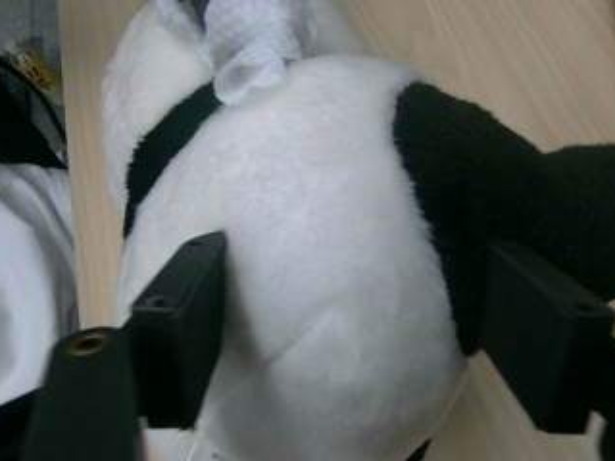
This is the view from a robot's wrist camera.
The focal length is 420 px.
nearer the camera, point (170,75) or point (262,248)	Point (262,248)
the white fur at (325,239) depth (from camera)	4.2 inches
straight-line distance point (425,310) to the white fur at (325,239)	1.2 inches
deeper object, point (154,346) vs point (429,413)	Point (429,413)
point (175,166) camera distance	5.2 inches
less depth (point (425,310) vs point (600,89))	Point (425,310)
